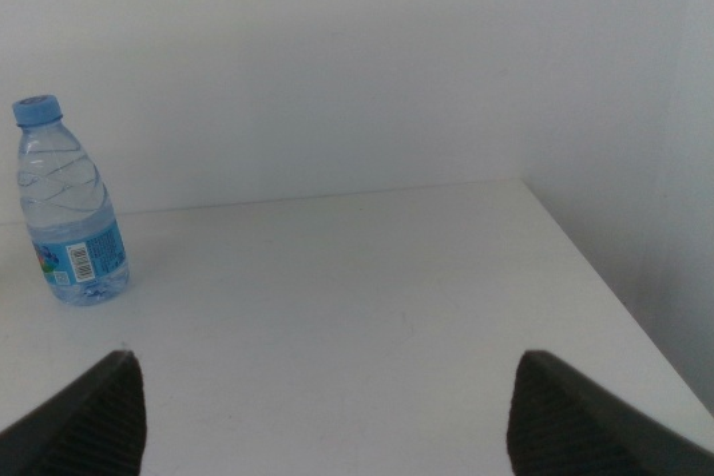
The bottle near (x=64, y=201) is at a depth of 45.9 centimeters.
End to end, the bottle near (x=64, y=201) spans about 16.8 centimeters.
